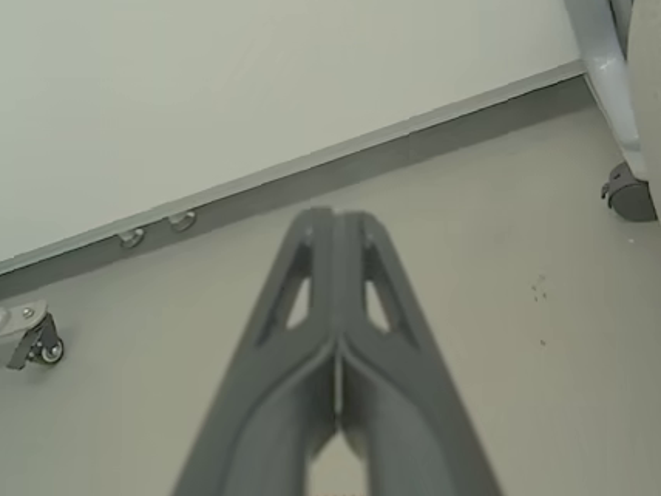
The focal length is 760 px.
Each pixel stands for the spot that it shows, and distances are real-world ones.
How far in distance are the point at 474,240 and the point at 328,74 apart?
0.818 ft

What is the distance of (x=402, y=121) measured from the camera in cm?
90.1

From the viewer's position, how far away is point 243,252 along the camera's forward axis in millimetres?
992

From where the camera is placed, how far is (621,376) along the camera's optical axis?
650mm

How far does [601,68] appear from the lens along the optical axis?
801 millimetres

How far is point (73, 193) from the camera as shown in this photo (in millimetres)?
992

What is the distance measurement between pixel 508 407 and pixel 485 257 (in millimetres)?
182

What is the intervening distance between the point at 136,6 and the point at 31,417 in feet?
1.694

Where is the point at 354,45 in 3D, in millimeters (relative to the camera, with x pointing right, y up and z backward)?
(27, 227, -834)

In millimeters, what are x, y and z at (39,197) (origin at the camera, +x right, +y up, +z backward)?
(-388, 68, -997)

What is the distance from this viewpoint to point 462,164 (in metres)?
0.922

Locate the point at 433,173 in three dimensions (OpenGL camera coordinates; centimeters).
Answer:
(12.6, 9.2, -93.3)

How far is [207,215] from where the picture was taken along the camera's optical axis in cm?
108.4

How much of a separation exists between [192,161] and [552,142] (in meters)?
0.438

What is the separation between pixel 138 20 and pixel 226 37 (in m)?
0.099

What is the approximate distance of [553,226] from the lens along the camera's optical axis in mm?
792

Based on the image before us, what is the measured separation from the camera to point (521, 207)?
2.730 ft

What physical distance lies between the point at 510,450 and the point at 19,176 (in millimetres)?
693
